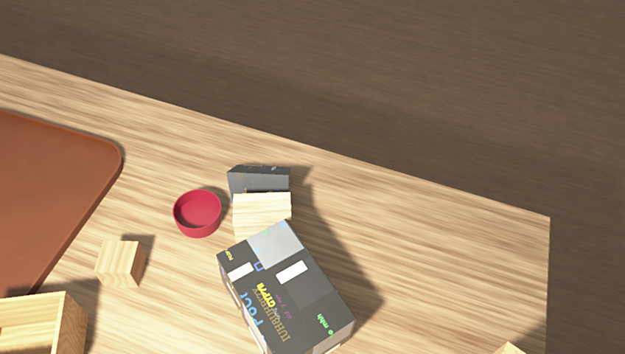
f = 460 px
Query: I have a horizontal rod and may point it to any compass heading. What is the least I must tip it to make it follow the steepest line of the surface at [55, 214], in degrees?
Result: 0
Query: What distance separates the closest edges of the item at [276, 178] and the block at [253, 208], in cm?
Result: 2
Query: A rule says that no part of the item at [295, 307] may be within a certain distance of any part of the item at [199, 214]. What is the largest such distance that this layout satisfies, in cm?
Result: 6
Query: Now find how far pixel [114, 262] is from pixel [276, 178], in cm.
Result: 21
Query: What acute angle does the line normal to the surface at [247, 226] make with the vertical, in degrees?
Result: 90
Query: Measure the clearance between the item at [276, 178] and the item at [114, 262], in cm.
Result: 13
